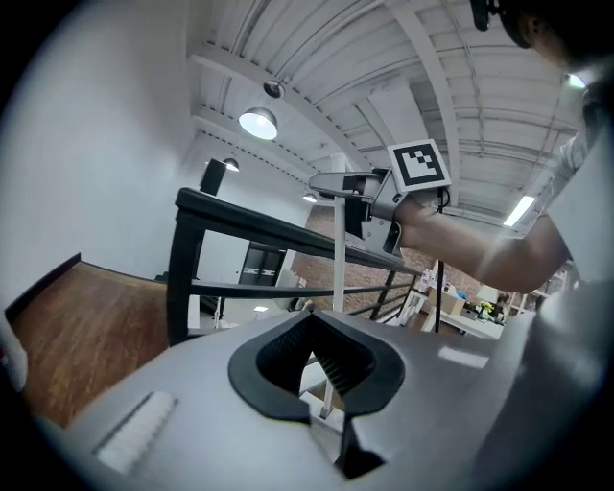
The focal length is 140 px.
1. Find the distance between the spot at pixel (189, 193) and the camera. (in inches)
Roughly 10.0 in
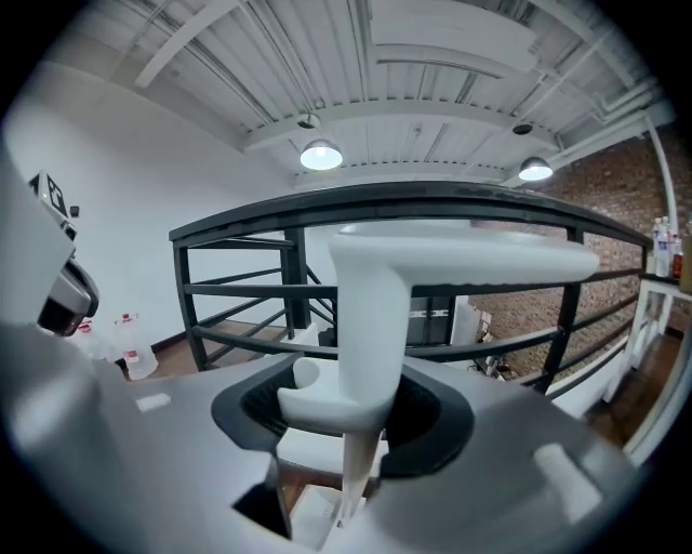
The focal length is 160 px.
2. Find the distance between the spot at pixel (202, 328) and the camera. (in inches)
Roughly 20.2 in
